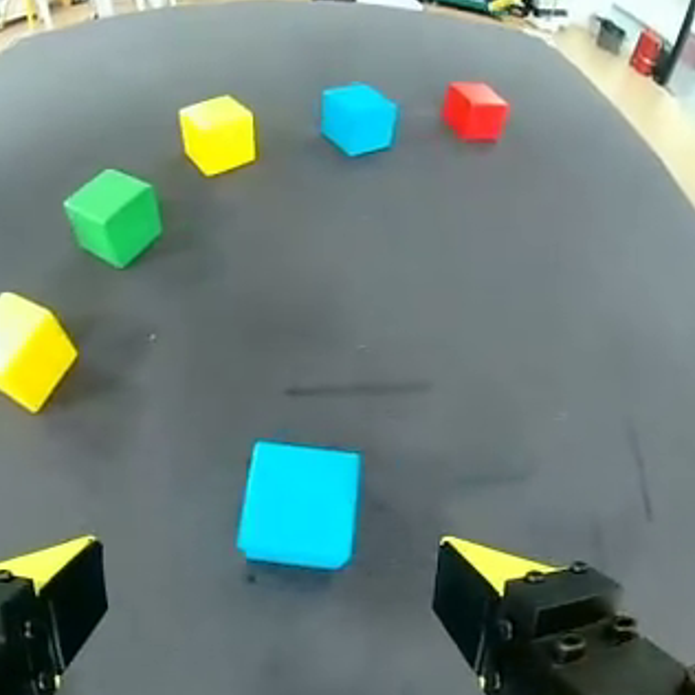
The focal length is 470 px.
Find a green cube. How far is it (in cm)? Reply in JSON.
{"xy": [113, 212], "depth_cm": 17.7}
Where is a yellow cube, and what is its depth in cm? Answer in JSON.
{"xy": [16, 344], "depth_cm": 14.5}
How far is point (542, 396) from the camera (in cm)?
17.1
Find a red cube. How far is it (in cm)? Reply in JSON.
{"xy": [476, 111], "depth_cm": 23.7}
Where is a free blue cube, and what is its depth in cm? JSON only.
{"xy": [304, 491], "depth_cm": 12.4}
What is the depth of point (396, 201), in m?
0.223
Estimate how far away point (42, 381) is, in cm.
16.3
